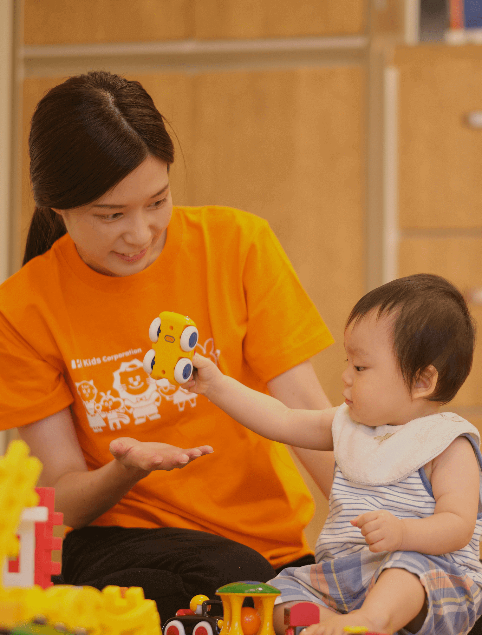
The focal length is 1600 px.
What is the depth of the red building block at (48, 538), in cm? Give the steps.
Edges: (49, 487), (48, 587)
Actual span: about 9.9 cm
Span in the image = sqrt((49 - 48)^2 + (587 - 487)^2) = 100 px
Depth = focal length * actual span / span in the image = 1600 * 9.9 / 100 = 158.4 cm
